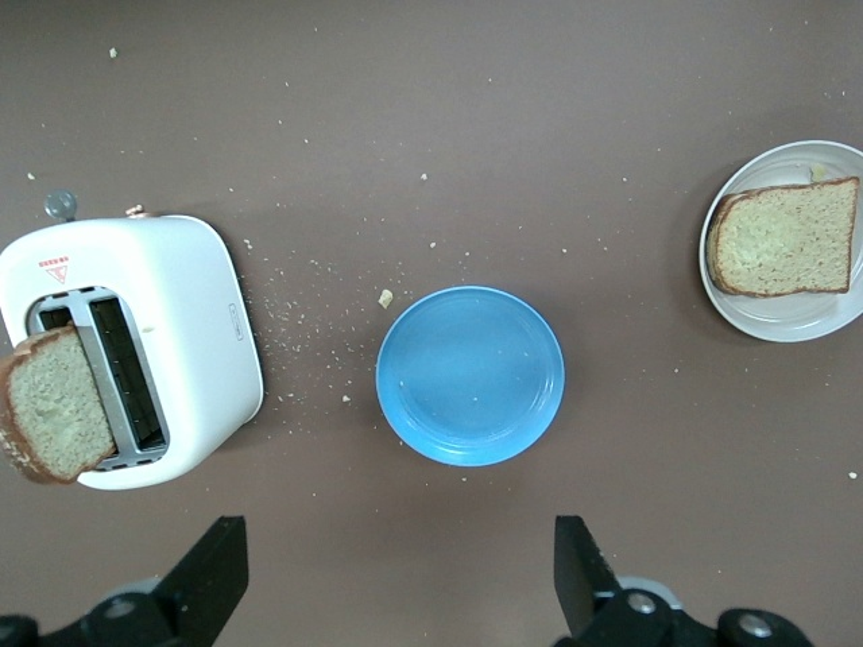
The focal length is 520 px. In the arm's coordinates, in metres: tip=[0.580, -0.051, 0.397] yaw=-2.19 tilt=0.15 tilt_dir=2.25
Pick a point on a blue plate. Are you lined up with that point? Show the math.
Blue plate: at (468, 376)
Where the gripper would land: (440, 303)
Gap right in the image ≈ 0.028 m
Gap up in the image ≈ -0.082 m
Image right, in the arm's axes = (cos(yaw), sin(yaw)) = (cos(-2.19), sin(-2.19)) = (-0.580, -0.814)
Image up, in the arm's axes = (-sin(yaw), cos(yaw)) = (0.814, -0.580)
Move = gap right × image right + gap up × image up = 0.028 × (-0.580, -0.814) + (-0.082) × (0.814, -0.580) = (-0.083, 0.025) m
Goal = tip + move = (0.580, -0.051) + (-0.083, 0.025) = (0.497, -0.026) m
Distance to move = √((-0.083)² + 0.025²) = 0.087 m
Lined up (within 0.02 m)? 0.087 ≥ 0.02, so no
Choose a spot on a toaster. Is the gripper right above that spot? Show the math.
Toaster: at (144, 286)
Where the gripper would land: (440, 303)
Gap right in the image ≈ -0.222 m
Gap up in the image ≈ 0.043 m
Image right, in the arm's axes = (cos(yaw), sin(yaw)) = (cos(-2.19), sin(-2.19)) = (-0.580, -0.814)
Image up, in the arm's axes = (-sin(yaw), cos(yaw)) = (0.814, -0.580)
Move = gap right × image right + gap up × image up = -0.222 × (-0.580, -0.814) + 0.043 × (0.814, -0.580) = (0.164, 0.156) m
Goal = tip + move = (0.580, -0.051) + (0.164, 0.156) = (0.744, 0.105) m
Distance to move = √(0.164² + 0.156²) = 0.226 m
Lined up (within 0.02 m)? 0.226 ≥ 0.02, so no
